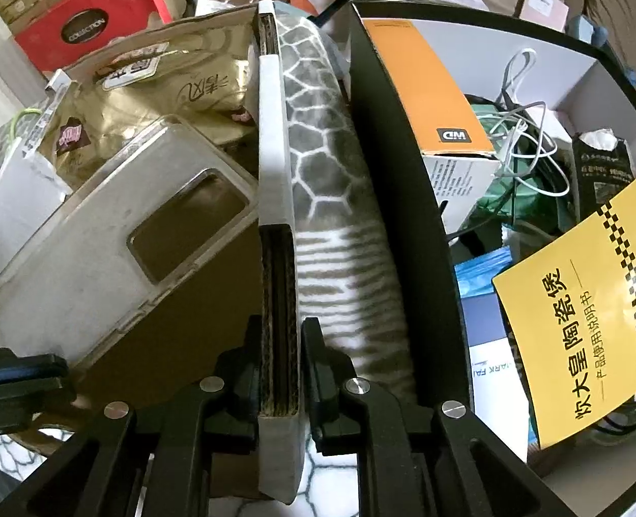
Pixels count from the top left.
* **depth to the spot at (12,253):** 12 cm
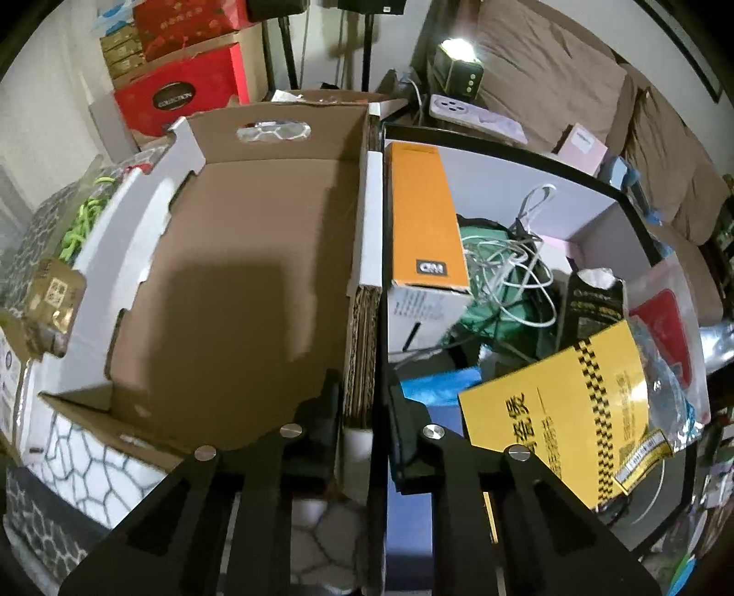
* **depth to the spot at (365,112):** 18 cm
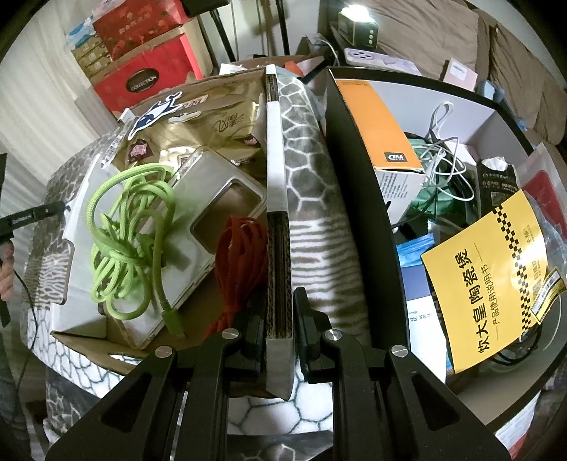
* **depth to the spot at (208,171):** 15 cm
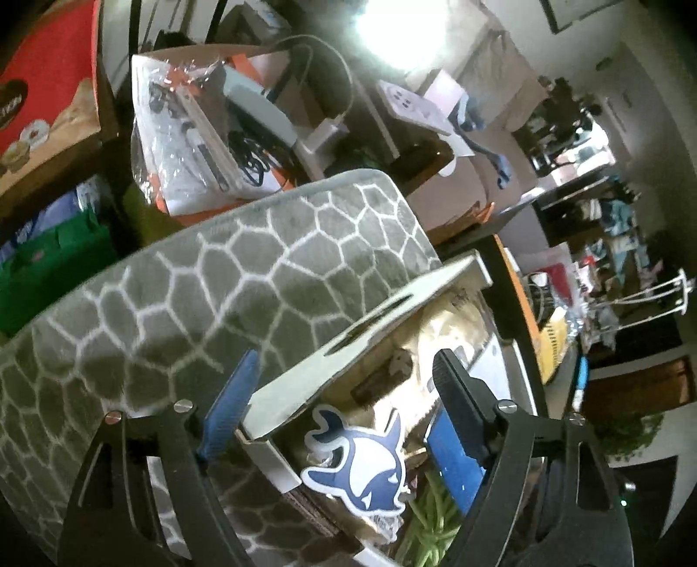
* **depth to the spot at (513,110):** 117 cm
